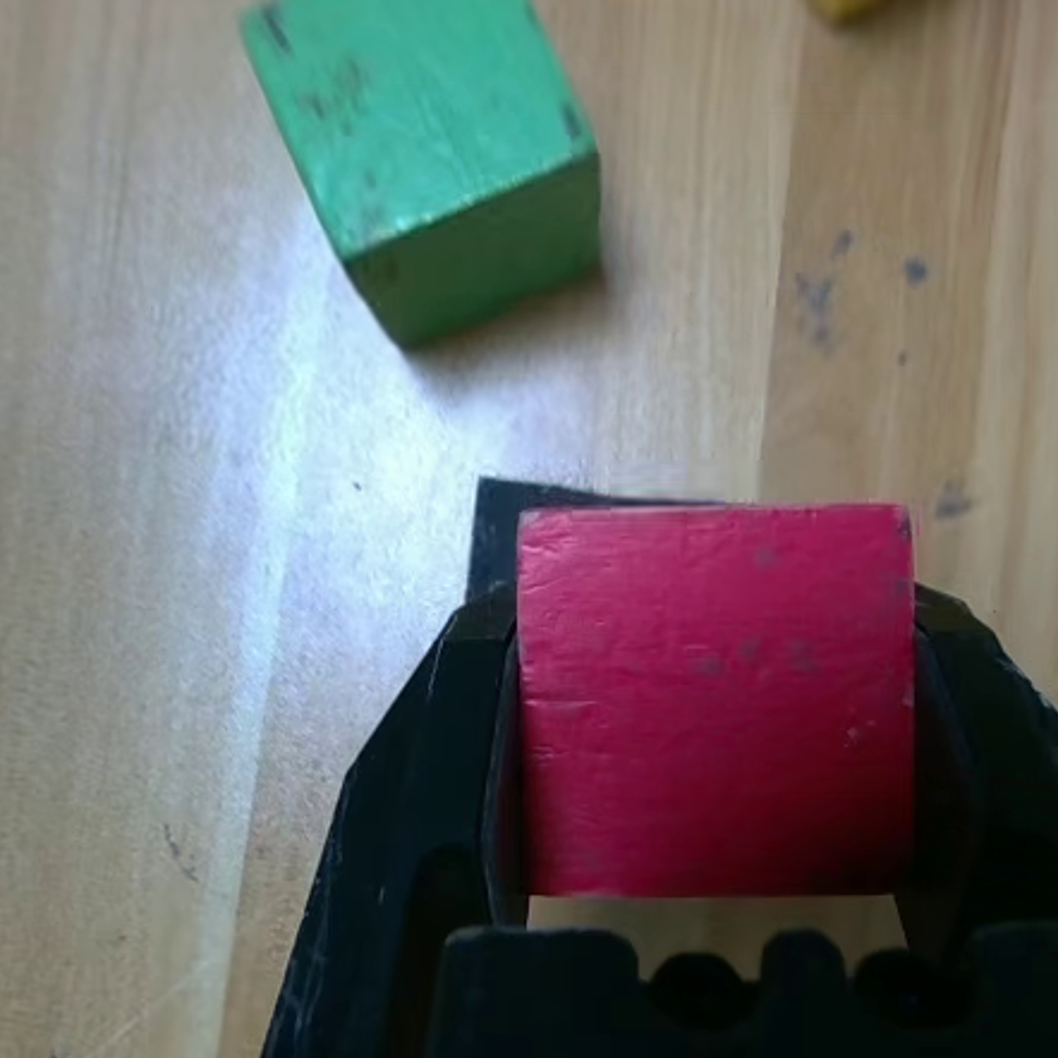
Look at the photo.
Question: Can you estimate how wide the scuffed red cube actually is, in mm? A rough figure will do. Format: JSON
Answer: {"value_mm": 40}

Question: The scuffed red cube — depth, in mm? A rough figure will do. Format: JSON
Answer: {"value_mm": 94}

